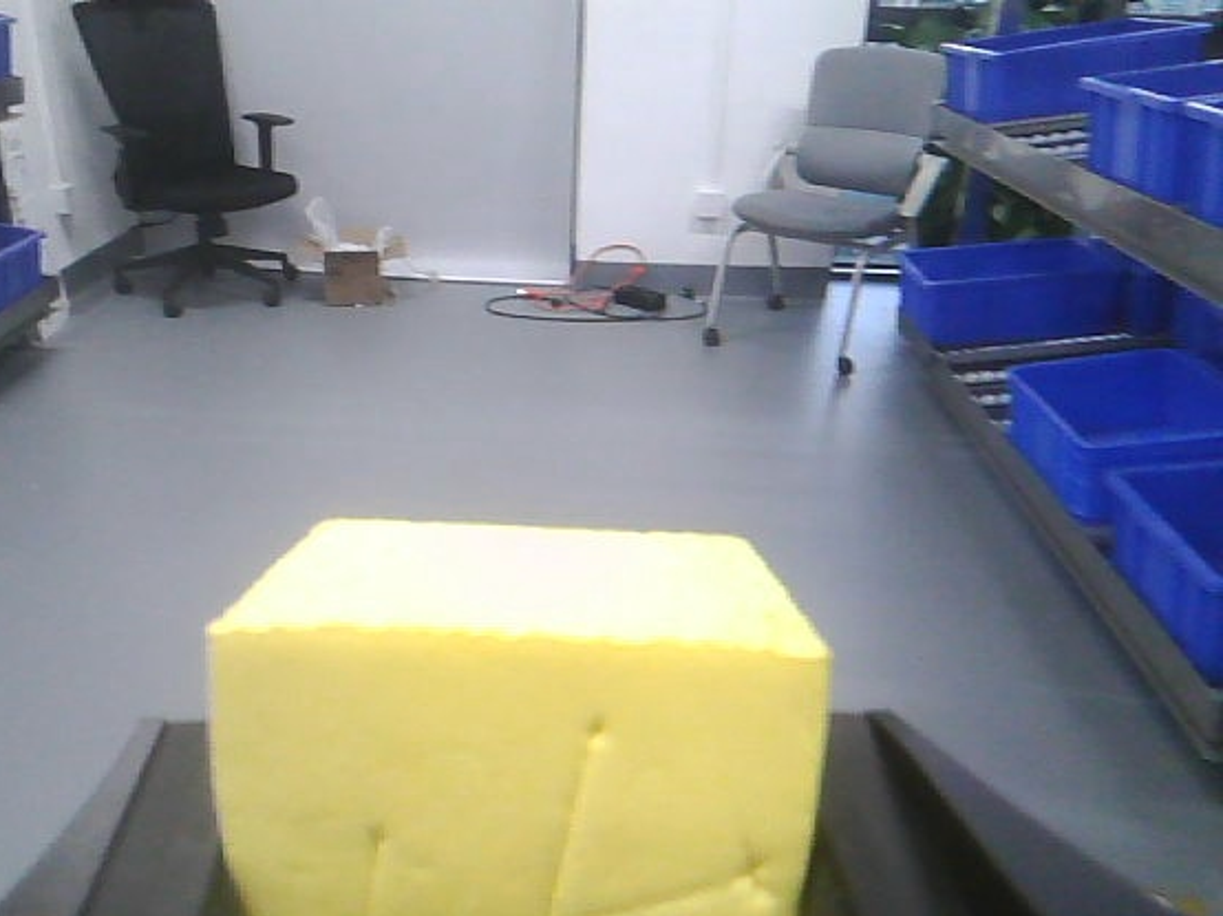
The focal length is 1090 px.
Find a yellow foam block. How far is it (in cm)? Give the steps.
Pixel: (517, 806)
Opposite edges: (213, 789), (820, 789)
Size in the image = 820 - 213 = 607 px
Real size ≈ 4.9 cm
Distance = focal length * real size / size in the image = 1090 * 4.9 / 607 = 8.8 cm
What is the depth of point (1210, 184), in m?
1.51
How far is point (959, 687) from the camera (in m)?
1.81
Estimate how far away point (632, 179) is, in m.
3.75
